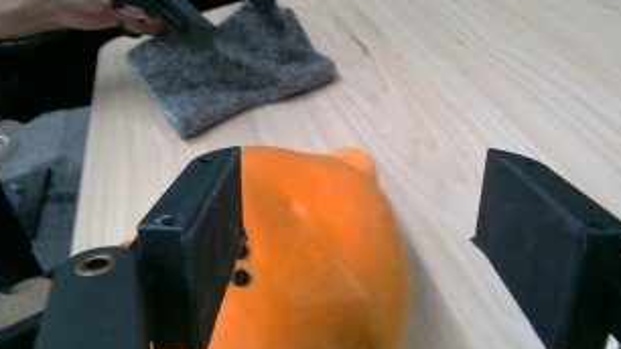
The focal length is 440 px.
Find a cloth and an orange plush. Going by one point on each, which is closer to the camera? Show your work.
Cloth: pixel (260, 65), depth ≈ 36.7 cm
Orange plush: pixel (311, 321), depth ≈ 13.2 cm
Depths: 13.2 < 36.7
Closer: orange plush
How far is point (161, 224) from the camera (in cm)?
7.0
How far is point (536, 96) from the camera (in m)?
0.333
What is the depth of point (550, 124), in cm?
30.8
